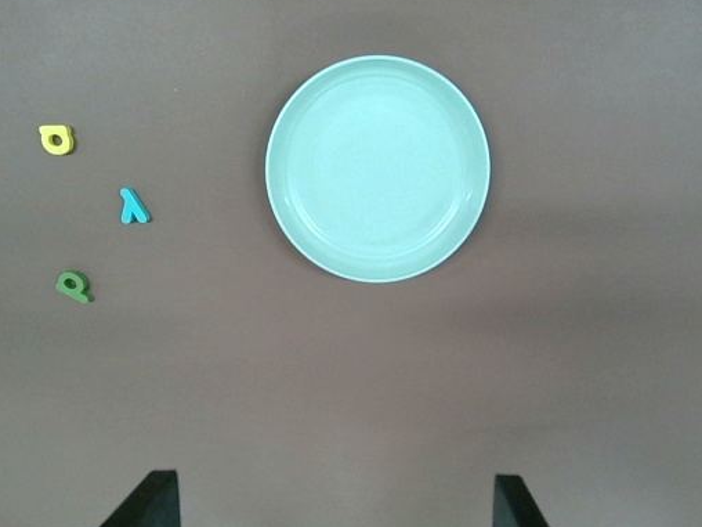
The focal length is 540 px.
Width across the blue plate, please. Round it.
Around 8 inches.
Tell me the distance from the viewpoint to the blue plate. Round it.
Around 19 inches.
